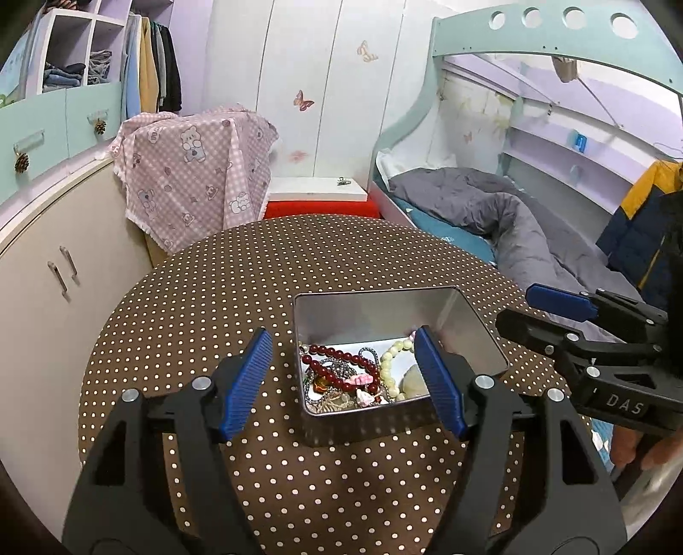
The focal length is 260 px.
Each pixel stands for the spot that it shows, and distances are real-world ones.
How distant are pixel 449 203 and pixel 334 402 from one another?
1.217m

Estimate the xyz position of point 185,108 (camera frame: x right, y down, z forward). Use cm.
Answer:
(-86.5, -85.4, 107.7)

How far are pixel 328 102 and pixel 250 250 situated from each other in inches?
54.87

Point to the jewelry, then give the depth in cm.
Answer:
[346,378], 19.8 cm

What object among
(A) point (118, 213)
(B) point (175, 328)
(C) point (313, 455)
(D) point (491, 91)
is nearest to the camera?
(C) point (313, 455)

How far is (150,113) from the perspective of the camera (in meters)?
0.737

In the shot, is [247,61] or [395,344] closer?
[395,344]

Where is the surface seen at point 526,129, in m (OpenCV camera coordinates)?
(1.413, -1.031, 1.459)

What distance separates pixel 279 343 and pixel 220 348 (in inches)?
2.16

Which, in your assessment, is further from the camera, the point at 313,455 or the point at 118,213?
the point at 118,213

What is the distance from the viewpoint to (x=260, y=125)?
3.602 ft

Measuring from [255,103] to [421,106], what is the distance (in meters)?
1.030

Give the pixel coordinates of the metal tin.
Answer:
(474, 325)

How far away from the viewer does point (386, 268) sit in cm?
34.3

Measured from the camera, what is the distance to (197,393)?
0.212 feet

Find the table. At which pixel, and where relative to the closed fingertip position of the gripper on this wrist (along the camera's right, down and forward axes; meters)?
(205,299), offset (-0.146, 0.004, 0.124)

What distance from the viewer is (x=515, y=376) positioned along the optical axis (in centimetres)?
21.2

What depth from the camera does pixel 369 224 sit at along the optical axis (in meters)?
0.430

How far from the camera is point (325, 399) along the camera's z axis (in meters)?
0.180

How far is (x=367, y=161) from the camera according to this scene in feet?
5.391
